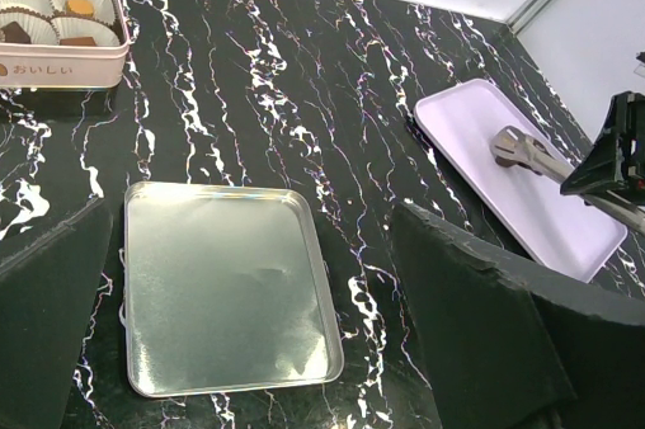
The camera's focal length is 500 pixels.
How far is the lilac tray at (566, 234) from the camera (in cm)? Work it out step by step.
Real span ~ 31.1 cm
Opposite edges: (445, 90), (601, 267)
Span in the image = sqrt((601 - 445)**2 + (267 - 90)**2) = 236 px
Distance from the camera = focal length * real span / span in the image = 500 * 31.1 / 236 = 65.9 cm
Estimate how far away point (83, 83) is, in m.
0.501
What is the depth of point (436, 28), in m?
0.868
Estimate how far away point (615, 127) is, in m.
0.516
